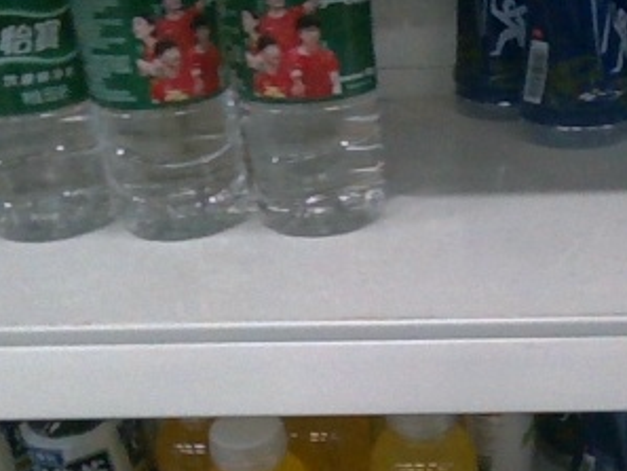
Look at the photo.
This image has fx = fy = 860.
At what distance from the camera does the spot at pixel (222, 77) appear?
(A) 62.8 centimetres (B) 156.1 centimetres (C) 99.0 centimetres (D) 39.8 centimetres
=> D
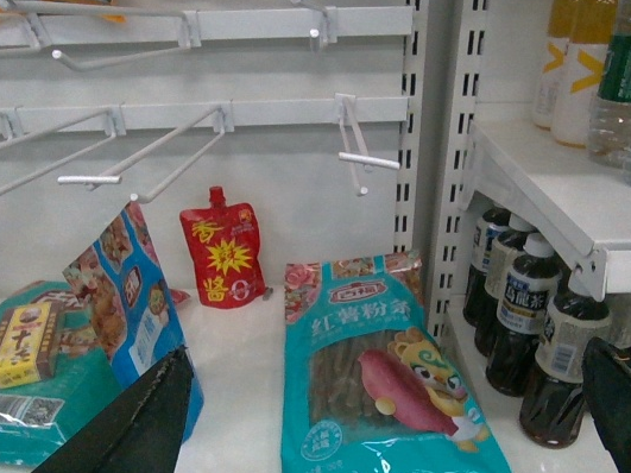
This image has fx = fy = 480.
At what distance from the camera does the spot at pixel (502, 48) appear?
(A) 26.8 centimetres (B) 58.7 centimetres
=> B
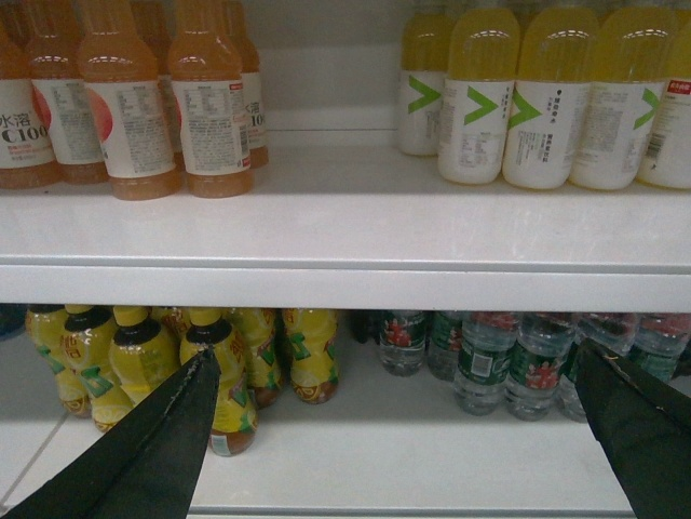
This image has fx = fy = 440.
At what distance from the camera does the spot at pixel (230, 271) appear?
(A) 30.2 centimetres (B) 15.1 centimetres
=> A
